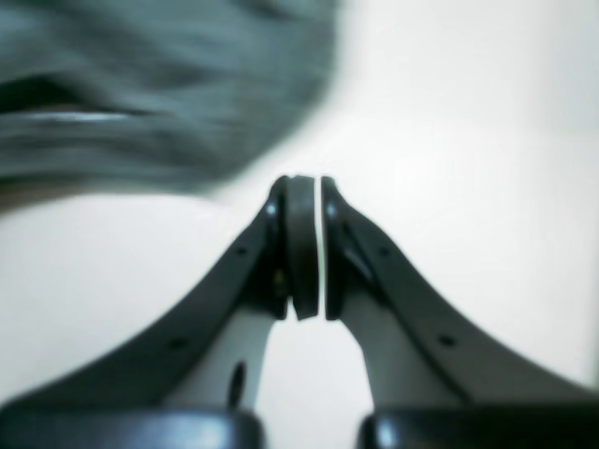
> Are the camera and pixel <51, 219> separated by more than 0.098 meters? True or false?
true
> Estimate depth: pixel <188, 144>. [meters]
Somewhere near 0.230 meters.
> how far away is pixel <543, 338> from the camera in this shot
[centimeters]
I'd estimate 27.1 centimeters.
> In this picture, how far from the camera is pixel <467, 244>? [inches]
Estimated at 10.6 inches.
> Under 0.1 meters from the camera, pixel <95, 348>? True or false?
false
